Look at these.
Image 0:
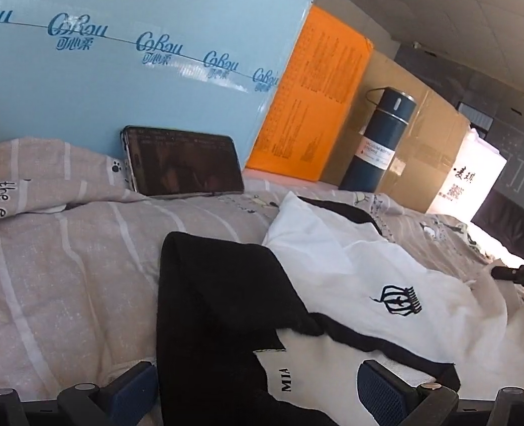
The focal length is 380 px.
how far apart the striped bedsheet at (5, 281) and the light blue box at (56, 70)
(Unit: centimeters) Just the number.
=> 18.1
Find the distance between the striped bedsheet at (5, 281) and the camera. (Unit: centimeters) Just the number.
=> 15.8
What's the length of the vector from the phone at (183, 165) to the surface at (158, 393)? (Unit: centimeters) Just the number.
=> 27.8
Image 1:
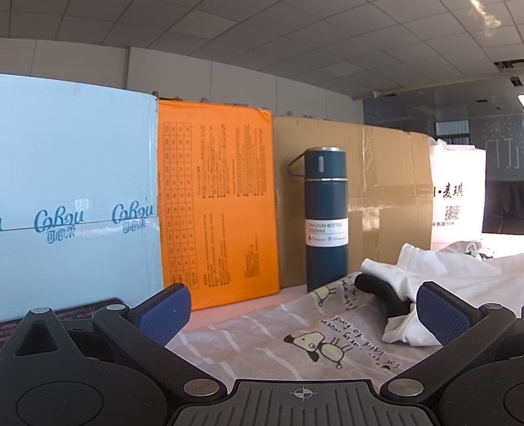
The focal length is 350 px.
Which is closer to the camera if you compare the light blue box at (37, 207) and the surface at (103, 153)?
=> light blue box at (37, 207)
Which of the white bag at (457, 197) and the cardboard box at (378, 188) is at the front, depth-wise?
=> cardboard box
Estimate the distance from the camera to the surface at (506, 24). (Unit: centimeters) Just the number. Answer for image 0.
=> 292.1
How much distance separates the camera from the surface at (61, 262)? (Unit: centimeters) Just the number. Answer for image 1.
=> 29.1
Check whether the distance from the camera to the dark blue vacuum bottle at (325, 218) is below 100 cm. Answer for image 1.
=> yes
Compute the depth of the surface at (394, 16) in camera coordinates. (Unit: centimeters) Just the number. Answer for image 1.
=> 297.7
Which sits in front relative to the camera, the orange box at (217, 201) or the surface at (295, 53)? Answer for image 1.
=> orange box at (217, 201)
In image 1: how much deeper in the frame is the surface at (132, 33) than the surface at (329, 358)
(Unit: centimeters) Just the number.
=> 306.8
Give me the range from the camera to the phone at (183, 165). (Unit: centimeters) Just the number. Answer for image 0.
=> 38.1
